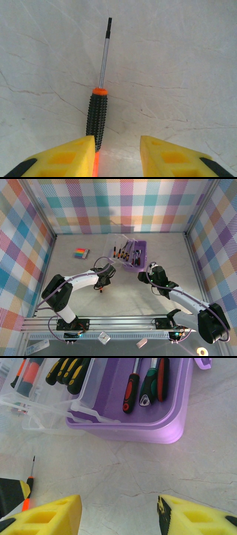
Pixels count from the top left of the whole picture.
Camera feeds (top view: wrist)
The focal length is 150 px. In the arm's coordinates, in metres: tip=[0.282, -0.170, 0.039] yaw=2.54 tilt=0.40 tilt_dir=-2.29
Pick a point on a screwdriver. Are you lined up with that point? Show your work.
Screwdriver: at (96, 118)
Where the gripper would land: (115, 131)
Error right in the image: about -0.014 m
Error up in the image: about 0.015 m
Image right, in the arm's axes = (cos(yaw), sin(yaw)) = (cos(2.54), sin(2.54)) = (-0.824, 0.566)
Image up, in the arm's axes = (-sin(yaw), cos(yaw)) = (-0.566, -0.824)
Move = error right * image right + error up * image up = -0.014 * (-0.824, 0.566) + 0.015 * (-0.566, -0.824) = (0.003, -0.020) m
New position = tip + move = (0.282, -0.170) + (0.003, -0.020) = (0.285, -0.190) m
Distance to move = sqrt(0.003^2 + (-0.020)^2) = 0.02022 m
Lined up (within 0.02 m)? 0.02022 >= 0.02, so no
